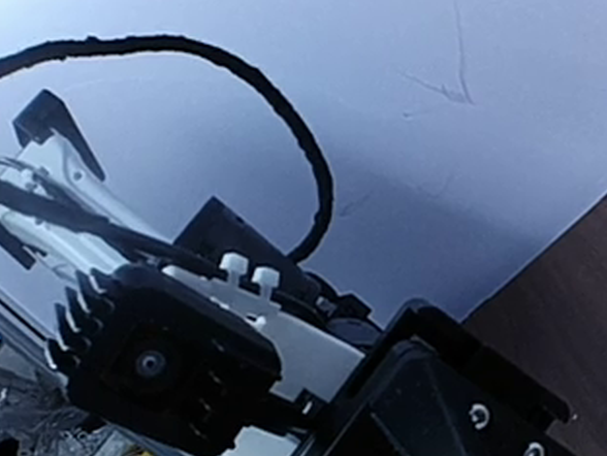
### Depth to the surface at column 448, row 224, please. Roughly is fine.
0.65 metres

### How far would I have to move to get from the surface at column 191, row 154 to the surface at column 293, row 92 in a straight line? Roughly is fine.
0.11 metres

### Which one is less deep in the scene, the surface at column 258, row 278 or the surface at column 191, row 154?
the surface at column 258, row 278

### Give the depth of the surface at column 487, row 196 relative to the camera. Roughly is fine.
0.64 metres

### Depth estimate for the surface at column 216, row 97, please. Roughly is fine.
0.60 metres

### Kindly provide the distance between the surface at column 216, row 97 and the surface at column 258, row 278. Roughly is fine.
0.39 metres

### Of the surface at column 472, row 443 and the surface at column 293, row 92, which lies nearer to the camera?
the surface at column 472, row 443

### What is the Euclidean distance between the surface at column 472, row 443 and the surface at column 448, row 224? Roughly is fine.
0.53 metres

